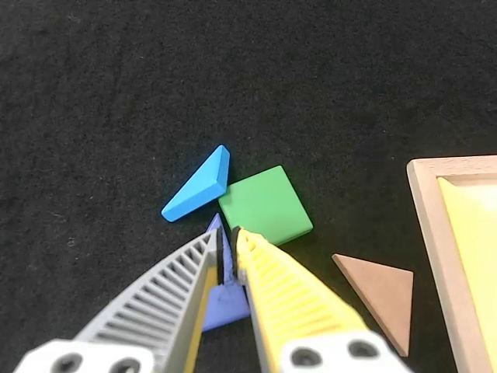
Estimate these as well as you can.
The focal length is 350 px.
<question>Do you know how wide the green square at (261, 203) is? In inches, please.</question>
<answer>1.4</answer>
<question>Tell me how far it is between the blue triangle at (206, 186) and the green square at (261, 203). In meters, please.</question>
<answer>0.028</answer>
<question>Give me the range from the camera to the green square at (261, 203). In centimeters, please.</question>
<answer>16.8</answer>
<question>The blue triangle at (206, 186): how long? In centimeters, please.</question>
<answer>3.8</answer>
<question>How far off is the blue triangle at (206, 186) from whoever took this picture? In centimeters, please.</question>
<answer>16.2</answer>
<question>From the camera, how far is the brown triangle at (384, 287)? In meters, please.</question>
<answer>0.157</answer>
